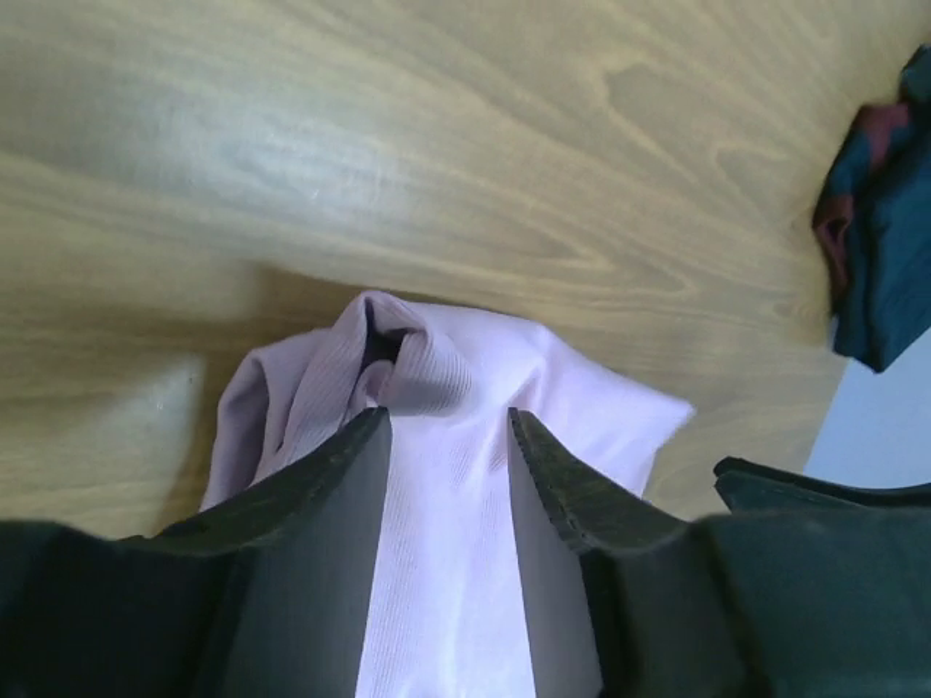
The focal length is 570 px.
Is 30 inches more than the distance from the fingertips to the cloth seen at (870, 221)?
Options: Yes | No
Yes
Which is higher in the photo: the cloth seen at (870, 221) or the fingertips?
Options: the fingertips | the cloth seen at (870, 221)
the cloth seen at (870, 221)
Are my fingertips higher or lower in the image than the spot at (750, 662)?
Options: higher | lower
higher
